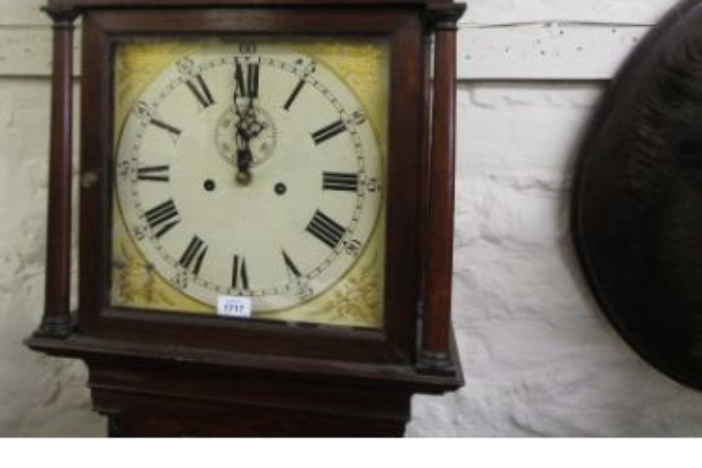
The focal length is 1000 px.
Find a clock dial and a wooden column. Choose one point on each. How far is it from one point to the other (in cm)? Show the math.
Clock dial: pixel (250, 174), depth: about 119.0 cm
Wooden column: pixel (442, 193), depth: about 114.0 cm
Gap across the image: about 22.1 cm
Depth gap = 119.0 - 114.0 = 5.0 cm
Total distance = sqrt(gap across the image^2 + depth gap^2) = sqrt(22.1^2 + 5.0^2) = 22.7 cm
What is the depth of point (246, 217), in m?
1.191
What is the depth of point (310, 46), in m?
1.179
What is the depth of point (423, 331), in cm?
114.4
